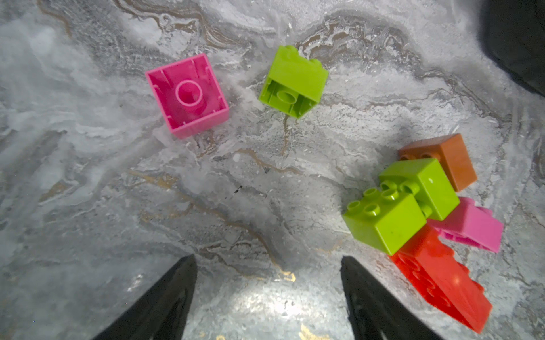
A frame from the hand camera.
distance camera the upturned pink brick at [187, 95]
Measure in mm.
105 millimetres
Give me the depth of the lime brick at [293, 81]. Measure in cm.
10.3 centimetres
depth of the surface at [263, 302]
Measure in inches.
4.7 inches
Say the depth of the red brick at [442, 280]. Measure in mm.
112 millimetres
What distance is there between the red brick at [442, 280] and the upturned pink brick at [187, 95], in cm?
17.8 centimetres
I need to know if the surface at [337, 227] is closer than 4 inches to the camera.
no
